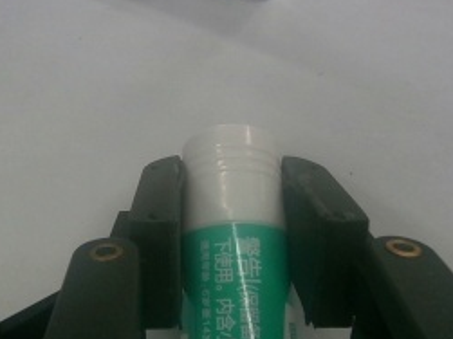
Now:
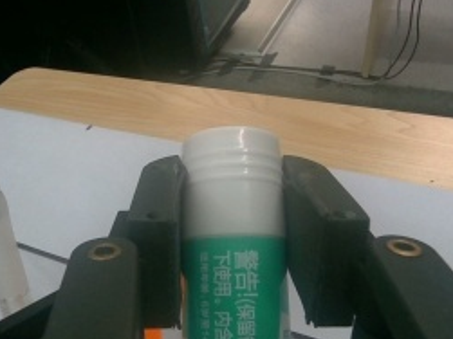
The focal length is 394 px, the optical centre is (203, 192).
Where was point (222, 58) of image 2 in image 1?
out of view
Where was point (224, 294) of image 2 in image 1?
moved
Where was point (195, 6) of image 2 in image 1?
out of view
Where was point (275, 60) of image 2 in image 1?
out of view
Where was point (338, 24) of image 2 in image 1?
out of view
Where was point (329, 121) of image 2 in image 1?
out of view
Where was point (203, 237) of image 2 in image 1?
moved
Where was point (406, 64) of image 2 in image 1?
out of view
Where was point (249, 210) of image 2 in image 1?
moved
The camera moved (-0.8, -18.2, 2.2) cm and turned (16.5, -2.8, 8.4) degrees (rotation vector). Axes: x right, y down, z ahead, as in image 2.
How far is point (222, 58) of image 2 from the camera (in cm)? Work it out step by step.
Same point in image 1: out of view, so can't triangulate
Depth ≈ 168.6 cm
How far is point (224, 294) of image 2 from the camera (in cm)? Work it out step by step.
Same point in image 1: it moved, so can't triangulate
Depth ≈ 8.5 cm
